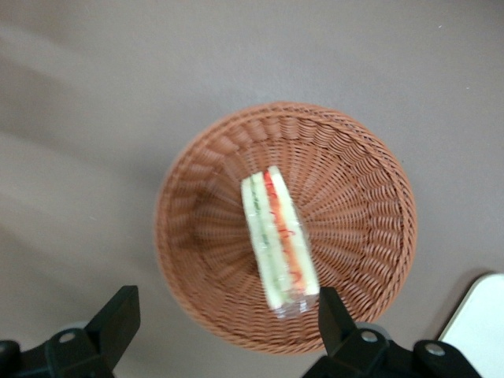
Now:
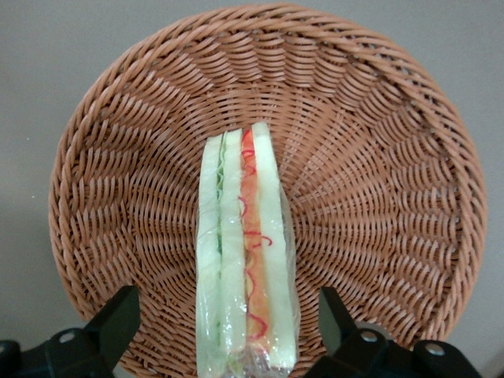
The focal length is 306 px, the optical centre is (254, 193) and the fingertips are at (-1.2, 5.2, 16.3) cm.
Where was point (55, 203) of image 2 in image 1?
[158, 235]
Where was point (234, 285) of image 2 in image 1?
[279, 259]
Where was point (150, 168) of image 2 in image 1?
[205, 204]
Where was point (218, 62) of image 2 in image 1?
[242, 136]
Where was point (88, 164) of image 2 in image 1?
[173, 208]
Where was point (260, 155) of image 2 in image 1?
[277, 186]
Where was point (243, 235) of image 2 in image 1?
[278, 232]
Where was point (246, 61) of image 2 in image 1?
[257, 132]
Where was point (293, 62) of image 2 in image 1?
[285, 128]
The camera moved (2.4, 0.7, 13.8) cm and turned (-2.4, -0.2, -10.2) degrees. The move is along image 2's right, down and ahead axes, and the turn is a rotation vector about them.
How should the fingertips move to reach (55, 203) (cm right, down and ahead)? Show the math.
Same point in image 1: (158, 235)
Lens distortion: small
Corrected for the turn = (158, 235) rotated by (2.4, 0.2, 10.2) degrees = (155, 205)
Disparity in x = 155 - 55 = 100 px
Pixels from centre = 155 - 254 = -99 px
Depth = (focal length * move right - pixels from centre * move ahead) / disparity = (306 * 2.4 - (-99) * 13.8) / 100 = (734.4 - (-1366.2)) / 100 = 2100.6 / 100 = 21.0 cm
Right of the camera = (x - centre x) * depth / focal length = (55 - 254) * 21.0 / 306 = -13.7 cm
Down from the camera = (y - centre y) * depth / focal length = (203 - 193) * 21.0 / 306 = 0.7 cm
From the fingertips = (right, down, depth) - fingertips = (-13.7, 0.7, 21.0) - (-1.2, 5.2, 16.3) = (-12.5, -4.5, 4.7) cm
Between the fingers? no
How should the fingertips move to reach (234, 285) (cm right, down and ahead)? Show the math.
Same point in image 1: (279, 259)
Lens distortion: small
Corrected for the turn = (279, 259) rotated by (2.4, 0.2, 10.2) degrees = (269, 249)
Disparity in y = 249 - 285 = -36 px
Pixels from centre = 249 - 193 = 56 px
Depth = (focal length * move down - pixels from centre * move ahead) / disparity = (306 * 0.7 - 56 * 13.8) / (-36) = (214.2 - 772.8) / (-36) = -558.6 / (-36) = 15.5 cm
Right of the camera = (x - centre x) * depth / focal length = (234 - 254) * 15.5 / 306 = -1.0 cm
Down from the camera = (y - centre y) * depth / focal length = (285 - 193) * 15.5 / 306 = 4.7 cm
From the fingertips = (right, down, depth) - fingertips = (-1.0, 4.7, 15.5) - (-1.2, 5.2, 16.3) = (0.2, -0.5, -0.8) cm
Between the fingers? yes
